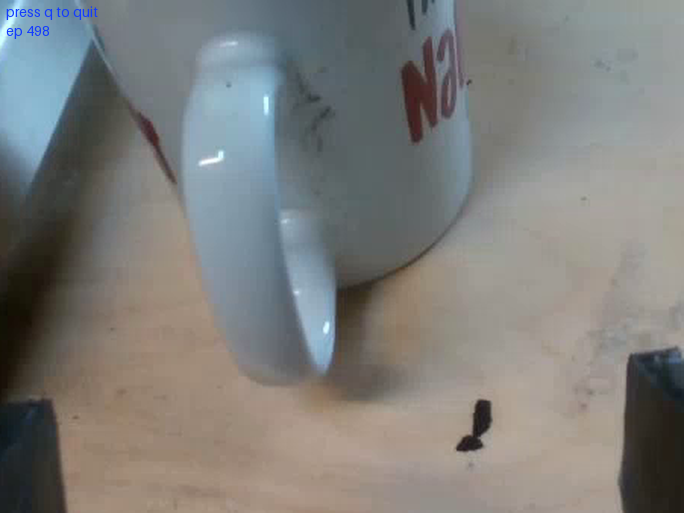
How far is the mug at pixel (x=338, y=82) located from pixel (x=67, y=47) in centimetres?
11.5 centimeters.
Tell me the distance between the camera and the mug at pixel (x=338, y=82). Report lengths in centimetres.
18.4 centimeters.
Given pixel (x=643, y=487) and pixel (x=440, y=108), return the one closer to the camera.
Pixel (x=643, y=487).
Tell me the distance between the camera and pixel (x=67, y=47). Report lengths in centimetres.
26.5 centimeters.
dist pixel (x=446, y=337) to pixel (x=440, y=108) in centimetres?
5.5 centimeters.
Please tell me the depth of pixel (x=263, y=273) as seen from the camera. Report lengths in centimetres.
16.8 centimeters.
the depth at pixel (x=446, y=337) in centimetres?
22.3 centimeters.
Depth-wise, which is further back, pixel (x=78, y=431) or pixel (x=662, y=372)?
Pixel (x=78, y=431).
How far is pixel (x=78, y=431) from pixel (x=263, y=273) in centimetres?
8.5 centimeters.
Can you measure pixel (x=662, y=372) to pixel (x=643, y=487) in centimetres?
1.4 centimeters.
